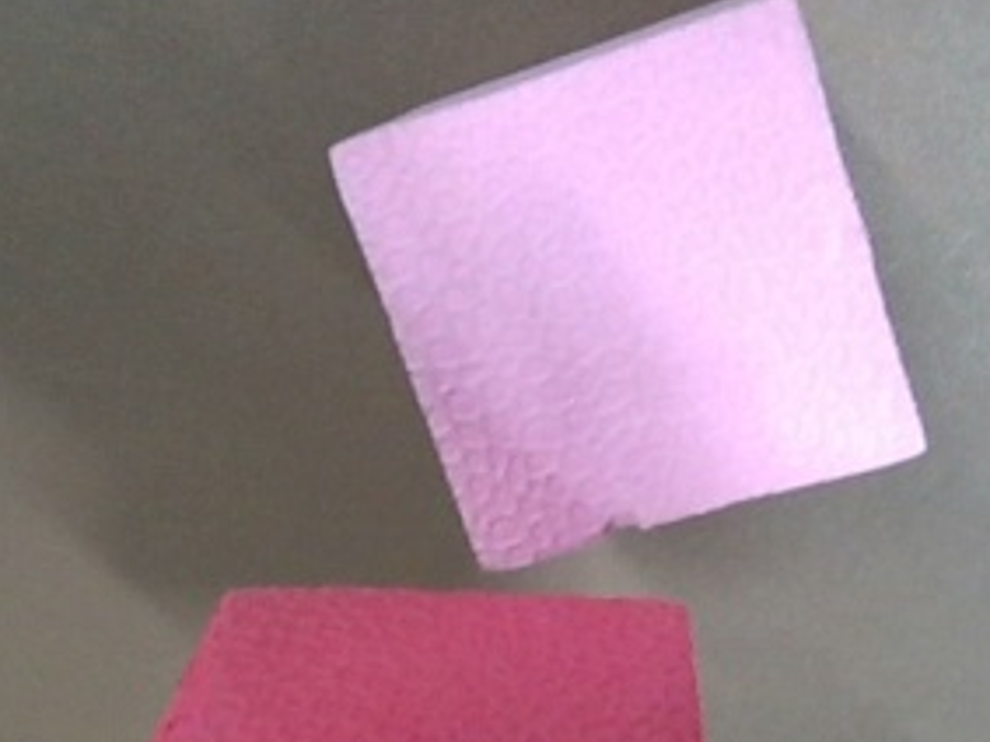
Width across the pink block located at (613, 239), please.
about 59 mm
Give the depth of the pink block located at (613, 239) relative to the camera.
about 167 mm
